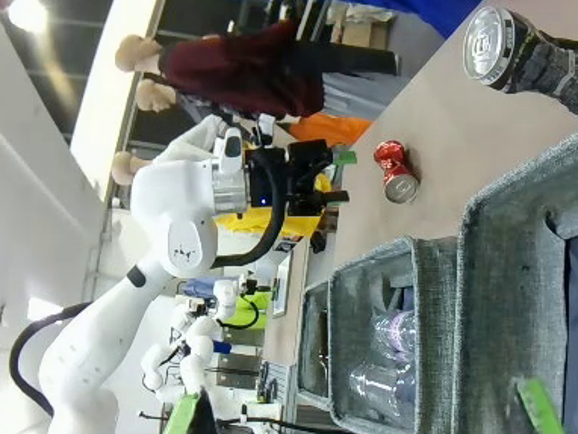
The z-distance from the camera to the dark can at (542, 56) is 0.3 metres.
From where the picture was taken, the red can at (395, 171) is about 0.8 metres away.
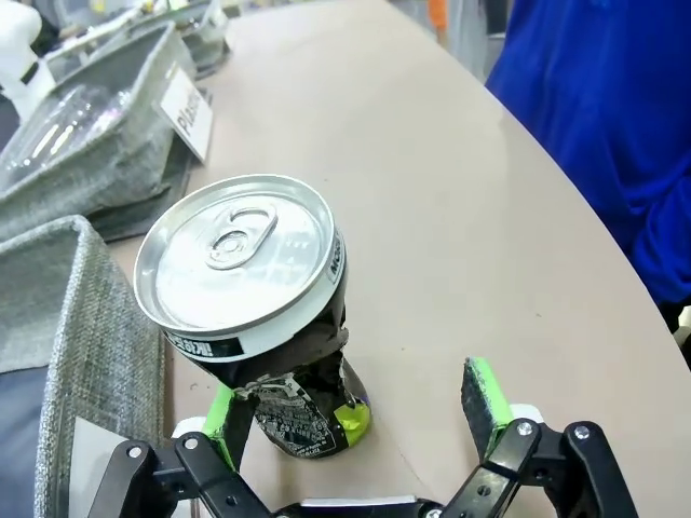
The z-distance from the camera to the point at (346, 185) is 0.3 metres.
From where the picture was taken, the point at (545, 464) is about 0.1 metres away.
